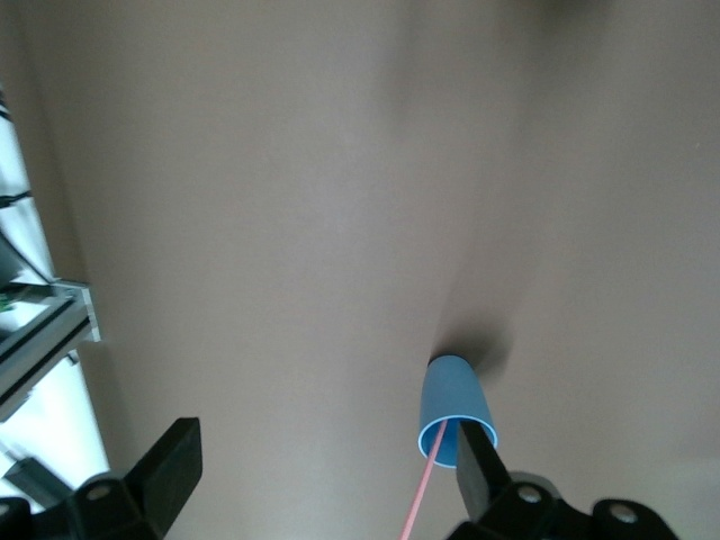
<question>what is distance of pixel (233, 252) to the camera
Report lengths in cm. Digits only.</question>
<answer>45.9</answer>
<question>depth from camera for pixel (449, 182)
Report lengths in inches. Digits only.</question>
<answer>15.9</answer>
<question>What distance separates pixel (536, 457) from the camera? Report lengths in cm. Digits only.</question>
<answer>57.8</answer>
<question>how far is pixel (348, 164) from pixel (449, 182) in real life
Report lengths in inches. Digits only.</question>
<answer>3.8</answer>
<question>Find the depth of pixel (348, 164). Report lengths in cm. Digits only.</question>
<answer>40.4</answer>
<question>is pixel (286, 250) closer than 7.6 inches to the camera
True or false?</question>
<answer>false</answer>
